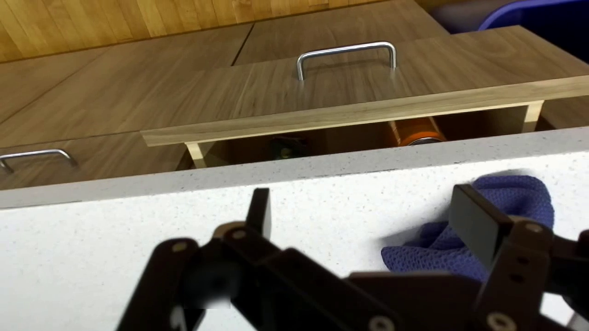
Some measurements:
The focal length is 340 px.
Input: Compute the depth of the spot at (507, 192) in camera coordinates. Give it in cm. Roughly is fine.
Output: Estimated at 29 cm.
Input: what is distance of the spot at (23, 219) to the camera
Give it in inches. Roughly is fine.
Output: About 14 in from the camera.
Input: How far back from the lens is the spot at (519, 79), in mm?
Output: 304 mm or so.
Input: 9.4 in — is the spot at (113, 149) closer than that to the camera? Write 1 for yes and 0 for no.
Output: 0
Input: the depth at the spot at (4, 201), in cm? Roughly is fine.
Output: Approximately 35 cm.
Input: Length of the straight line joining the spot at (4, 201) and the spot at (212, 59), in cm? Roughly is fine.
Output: Around 51 cm.
